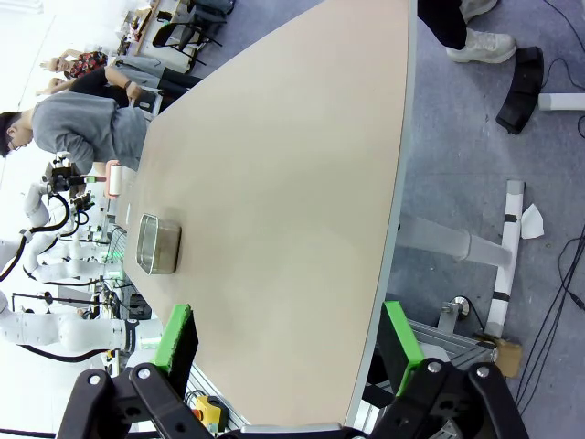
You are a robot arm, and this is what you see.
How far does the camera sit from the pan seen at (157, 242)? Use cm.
I'd say 63.7 cm.
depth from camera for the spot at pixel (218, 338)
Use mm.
Its depth is about 489 mm.
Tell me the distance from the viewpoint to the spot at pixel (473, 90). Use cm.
Approximately 106.4 cm.
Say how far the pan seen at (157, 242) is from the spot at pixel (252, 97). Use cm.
Roughly 34.5 cm in a straight line.
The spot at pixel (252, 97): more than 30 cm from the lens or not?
yes
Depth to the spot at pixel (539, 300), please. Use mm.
The depth is 814 mm.
